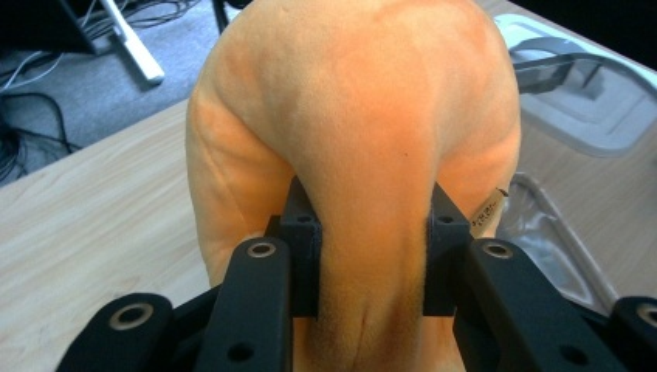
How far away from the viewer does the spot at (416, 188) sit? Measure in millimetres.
Around 80 millimetres.
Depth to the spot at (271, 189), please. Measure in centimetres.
Depth: 11.5 centimetres.
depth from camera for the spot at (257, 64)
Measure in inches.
Estimated at 3.6 inches.
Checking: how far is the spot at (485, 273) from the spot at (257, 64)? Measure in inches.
About 3.0 inches.
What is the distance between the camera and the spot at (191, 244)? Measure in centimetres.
The depth is 32.7 centimetres.
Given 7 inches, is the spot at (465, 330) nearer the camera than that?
yes
